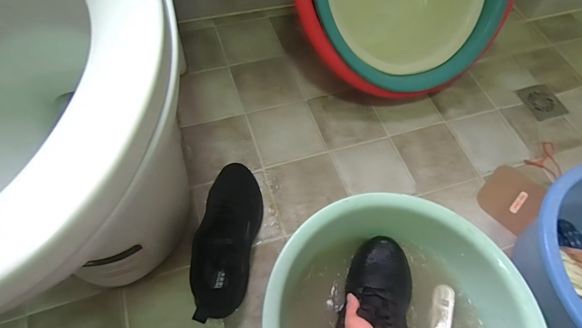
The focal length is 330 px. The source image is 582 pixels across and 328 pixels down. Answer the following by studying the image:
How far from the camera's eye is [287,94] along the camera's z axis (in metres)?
0.808

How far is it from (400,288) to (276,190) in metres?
0.297

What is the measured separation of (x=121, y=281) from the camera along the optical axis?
0.539m

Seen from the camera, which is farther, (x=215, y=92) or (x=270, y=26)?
(x=270, y=26)

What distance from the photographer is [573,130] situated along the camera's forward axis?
83.8 cm

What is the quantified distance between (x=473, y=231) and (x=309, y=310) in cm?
28.9

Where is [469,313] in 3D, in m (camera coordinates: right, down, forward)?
(0.294, 0.247, 0.550)

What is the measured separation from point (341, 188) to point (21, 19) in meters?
0.641

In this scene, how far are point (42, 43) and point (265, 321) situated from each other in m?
0.584

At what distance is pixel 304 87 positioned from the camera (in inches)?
32.53

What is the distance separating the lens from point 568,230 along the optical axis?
62.6 centimetres

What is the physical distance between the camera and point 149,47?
0.283m

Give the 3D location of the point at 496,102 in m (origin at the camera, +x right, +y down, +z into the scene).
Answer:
(0.516, -0.155, 0.855)

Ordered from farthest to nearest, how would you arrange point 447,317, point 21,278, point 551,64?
point 551,64
point 447,317
point 21,278

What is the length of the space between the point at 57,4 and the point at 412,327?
0.822m

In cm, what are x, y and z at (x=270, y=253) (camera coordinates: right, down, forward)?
(-4.0, 17.0, 62.2)

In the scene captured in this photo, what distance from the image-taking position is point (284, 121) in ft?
2.522

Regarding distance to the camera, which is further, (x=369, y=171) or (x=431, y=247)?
(x=369, y=171)

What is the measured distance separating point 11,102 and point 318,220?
50.5cm

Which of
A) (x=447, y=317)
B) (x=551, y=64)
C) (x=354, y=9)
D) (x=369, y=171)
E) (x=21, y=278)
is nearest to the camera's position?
(x=21, y=278)

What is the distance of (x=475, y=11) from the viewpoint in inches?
30.74

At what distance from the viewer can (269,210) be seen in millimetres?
662

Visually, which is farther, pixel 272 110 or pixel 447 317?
pixel 272 110
